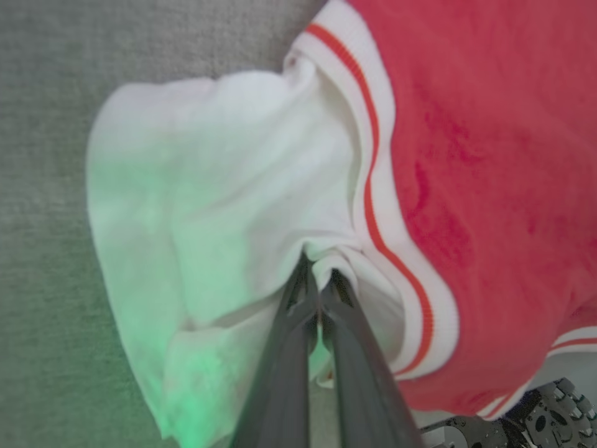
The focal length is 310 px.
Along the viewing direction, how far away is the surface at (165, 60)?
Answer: Around 81 mm.
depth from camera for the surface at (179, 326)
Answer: Around 85 mm.
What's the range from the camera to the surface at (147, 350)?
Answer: Around 86 mm.
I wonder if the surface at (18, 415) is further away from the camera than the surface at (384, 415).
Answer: Yep.
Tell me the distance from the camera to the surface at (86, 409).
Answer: Around 93 mm.
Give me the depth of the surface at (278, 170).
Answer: Around 85 mm.
